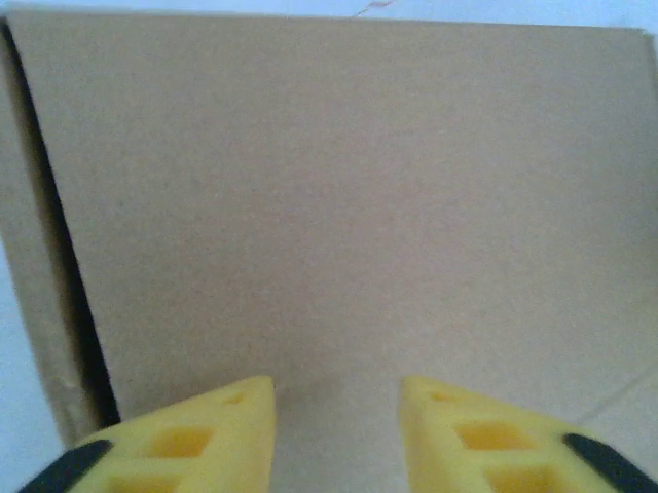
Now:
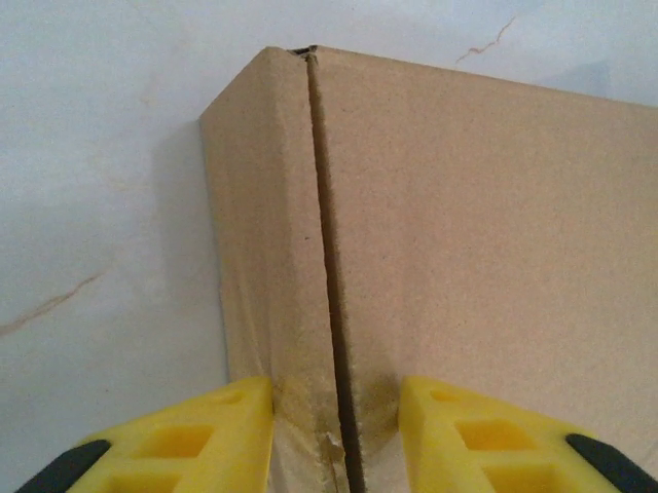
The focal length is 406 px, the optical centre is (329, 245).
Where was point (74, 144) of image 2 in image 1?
out of view
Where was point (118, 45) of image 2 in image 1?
out of view
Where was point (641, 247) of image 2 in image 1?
[553, 179]
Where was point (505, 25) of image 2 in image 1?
out of view
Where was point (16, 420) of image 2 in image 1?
out of view
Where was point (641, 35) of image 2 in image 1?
out of view
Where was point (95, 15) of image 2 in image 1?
out of view
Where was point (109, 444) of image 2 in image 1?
on the gripper
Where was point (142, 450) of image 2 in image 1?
on the gripper
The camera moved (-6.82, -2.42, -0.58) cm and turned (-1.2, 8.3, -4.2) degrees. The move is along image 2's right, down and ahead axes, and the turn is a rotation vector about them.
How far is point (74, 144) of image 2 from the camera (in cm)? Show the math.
In image 1: out of view, so can't triangulate
Depth: about 10.0 cm
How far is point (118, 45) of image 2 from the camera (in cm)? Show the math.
In image 1: out of view, so can't triangulate
Depth: about 10.5 cm
